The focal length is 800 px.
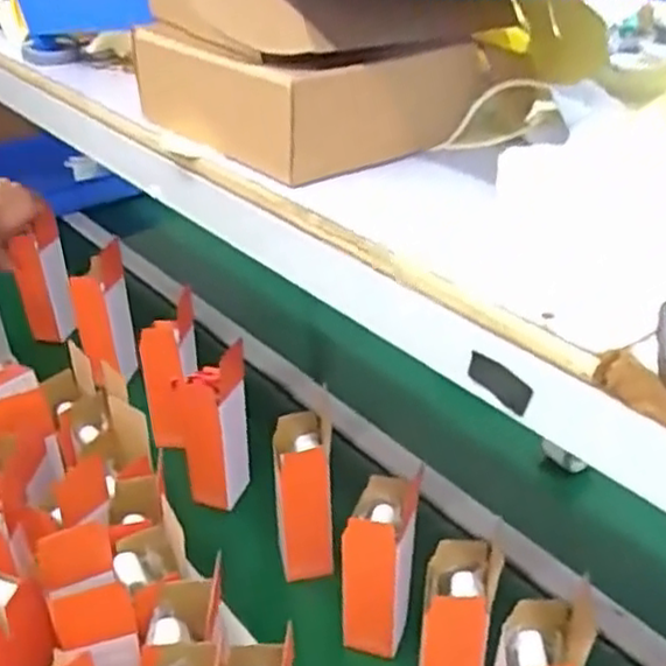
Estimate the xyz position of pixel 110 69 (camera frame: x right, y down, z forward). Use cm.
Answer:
(-21.7, -25.6, 78.9)

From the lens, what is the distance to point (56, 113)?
78.8cm

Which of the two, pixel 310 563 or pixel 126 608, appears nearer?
pixel 126 608

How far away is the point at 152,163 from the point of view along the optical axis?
0.642 meters

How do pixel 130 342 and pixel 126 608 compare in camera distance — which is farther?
pixel 130 342

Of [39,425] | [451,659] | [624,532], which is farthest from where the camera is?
[624,532]

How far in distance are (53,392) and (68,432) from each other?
0.069 meters

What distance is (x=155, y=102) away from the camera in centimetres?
63.3

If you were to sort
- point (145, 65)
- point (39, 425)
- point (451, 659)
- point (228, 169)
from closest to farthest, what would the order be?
1. point (228, 169)
2. point (145, 65)
3. point (451, 659)
4. point (39, 425)

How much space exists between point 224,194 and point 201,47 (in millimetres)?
104

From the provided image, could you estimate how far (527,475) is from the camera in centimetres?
112.8

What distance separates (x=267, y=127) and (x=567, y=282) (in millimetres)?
239

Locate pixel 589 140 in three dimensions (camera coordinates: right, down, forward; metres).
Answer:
(0.154, -0.115, 0.501)

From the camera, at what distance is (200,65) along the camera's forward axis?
560 millimetres

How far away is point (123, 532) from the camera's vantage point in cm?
72.9

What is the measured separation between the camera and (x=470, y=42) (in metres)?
0.582

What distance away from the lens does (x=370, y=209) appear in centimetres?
56.8

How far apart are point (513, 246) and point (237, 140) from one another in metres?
0.210

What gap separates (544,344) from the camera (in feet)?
1.262

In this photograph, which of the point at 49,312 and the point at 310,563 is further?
the point at 49,312

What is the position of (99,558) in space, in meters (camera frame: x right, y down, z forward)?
(-0.213, 0.206, 0.714)

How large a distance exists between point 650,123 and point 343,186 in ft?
0.626

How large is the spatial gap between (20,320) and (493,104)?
987 millimetres
